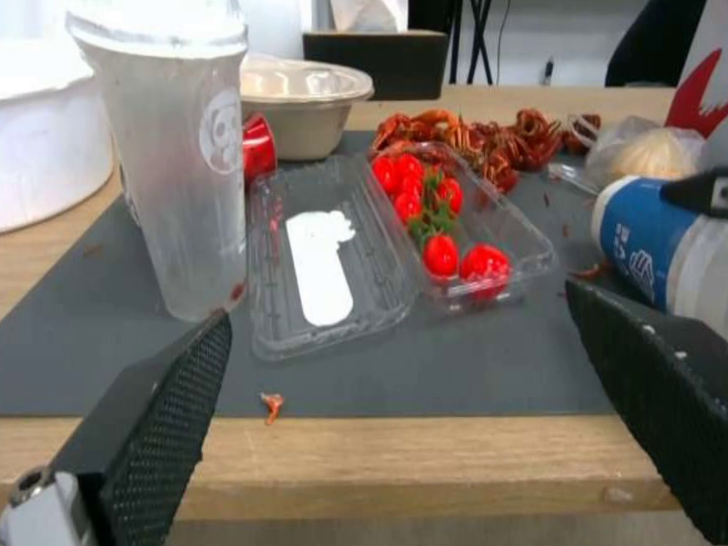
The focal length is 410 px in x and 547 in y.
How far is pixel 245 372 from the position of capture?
0.239 m

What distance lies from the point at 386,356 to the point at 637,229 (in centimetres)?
18.1

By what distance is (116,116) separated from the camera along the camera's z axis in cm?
21.1

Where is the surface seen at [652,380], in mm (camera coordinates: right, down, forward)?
(60, 17, 84)

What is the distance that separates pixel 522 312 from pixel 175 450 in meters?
0.245

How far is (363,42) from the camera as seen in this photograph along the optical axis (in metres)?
0.631

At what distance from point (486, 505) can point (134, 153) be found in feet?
0.755

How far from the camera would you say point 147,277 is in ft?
0.990

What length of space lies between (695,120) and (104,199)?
0.654 metres

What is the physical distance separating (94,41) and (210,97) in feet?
0.174

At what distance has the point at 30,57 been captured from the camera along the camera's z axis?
17.39 inches

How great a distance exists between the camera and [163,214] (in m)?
0.236

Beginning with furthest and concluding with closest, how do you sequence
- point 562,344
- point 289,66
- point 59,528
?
1. point 289,66
2. point 562,344
3. point 59,528

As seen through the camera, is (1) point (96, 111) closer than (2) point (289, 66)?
Yes

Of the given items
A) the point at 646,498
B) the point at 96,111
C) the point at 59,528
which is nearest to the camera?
the point at 59,528

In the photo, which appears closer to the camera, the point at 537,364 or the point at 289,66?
the point at 537,364

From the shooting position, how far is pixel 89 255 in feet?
1.050

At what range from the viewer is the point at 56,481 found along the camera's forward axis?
0.064 metres

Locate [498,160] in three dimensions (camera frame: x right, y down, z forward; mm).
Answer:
(136, -86, 411)

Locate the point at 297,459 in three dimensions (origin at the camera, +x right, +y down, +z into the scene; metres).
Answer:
(-0.033, 0.069, 0.201)

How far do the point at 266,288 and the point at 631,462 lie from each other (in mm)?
230

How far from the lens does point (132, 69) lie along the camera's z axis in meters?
0.191

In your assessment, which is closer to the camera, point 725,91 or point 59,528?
point 59,528
